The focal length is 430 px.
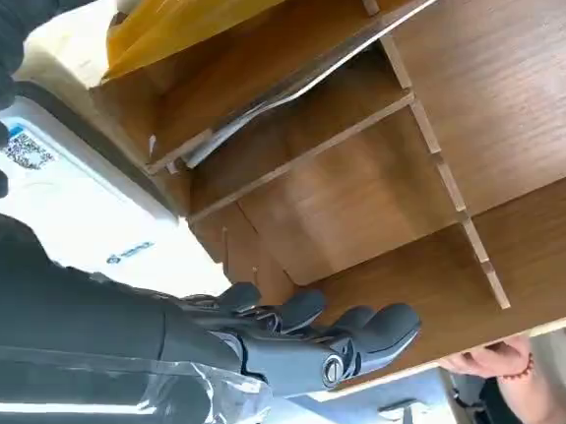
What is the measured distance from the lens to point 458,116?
19.3 centimetres

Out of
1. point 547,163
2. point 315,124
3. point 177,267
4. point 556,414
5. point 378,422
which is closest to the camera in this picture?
point 315,124

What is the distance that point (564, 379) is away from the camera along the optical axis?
2.261 ft

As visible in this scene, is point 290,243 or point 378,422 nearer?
point 290,243

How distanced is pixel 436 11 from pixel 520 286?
0.124 meters

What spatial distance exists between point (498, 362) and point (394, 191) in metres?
0.418

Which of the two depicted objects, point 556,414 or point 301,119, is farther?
point 556,414

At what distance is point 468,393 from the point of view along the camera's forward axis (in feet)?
3.023

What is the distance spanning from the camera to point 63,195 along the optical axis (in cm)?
23.6

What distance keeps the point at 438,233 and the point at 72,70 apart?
8.12 inches

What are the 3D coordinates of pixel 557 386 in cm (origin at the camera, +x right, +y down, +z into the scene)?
(45.5, 28.9, 68.8)

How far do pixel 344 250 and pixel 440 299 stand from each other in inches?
2.21

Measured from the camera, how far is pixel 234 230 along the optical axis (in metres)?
0.200

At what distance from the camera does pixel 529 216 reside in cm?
20.6

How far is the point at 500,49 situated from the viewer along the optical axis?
6.93 inches

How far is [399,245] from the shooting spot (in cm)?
23.1

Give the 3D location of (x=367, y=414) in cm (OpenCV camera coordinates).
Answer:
(67.7, 161.8, 335.6)

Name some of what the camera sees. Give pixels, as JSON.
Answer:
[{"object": "thin pale sheet", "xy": [305, 78]}]
